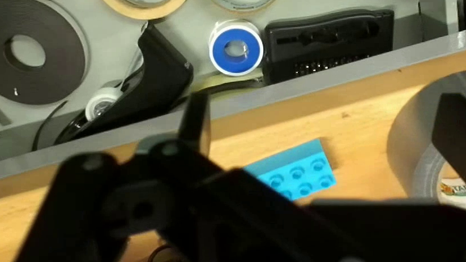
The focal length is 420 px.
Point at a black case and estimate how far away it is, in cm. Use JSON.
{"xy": [329, 43], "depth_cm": 41.0}
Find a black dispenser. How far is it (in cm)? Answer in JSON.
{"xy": [140, 83], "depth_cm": 39.6}
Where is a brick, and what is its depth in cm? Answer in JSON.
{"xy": [297, 170], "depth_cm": 30.0}
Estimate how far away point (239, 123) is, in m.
0.326
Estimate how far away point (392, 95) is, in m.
0.300
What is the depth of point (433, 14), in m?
0.395
